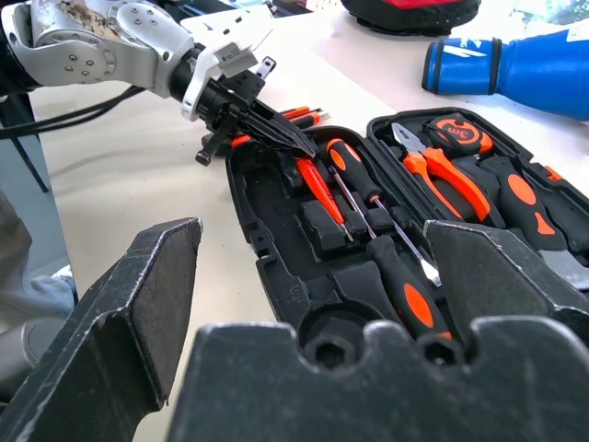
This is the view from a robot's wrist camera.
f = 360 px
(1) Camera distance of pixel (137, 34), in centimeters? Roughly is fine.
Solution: 27
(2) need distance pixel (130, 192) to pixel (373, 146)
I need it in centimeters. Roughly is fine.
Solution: 23
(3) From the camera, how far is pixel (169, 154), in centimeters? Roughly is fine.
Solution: 36
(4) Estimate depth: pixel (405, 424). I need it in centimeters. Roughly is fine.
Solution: 4
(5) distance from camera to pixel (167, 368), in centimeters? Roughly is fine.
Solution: 7
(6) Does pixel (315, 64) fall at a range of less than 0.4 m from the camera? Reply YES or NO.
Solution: NO.
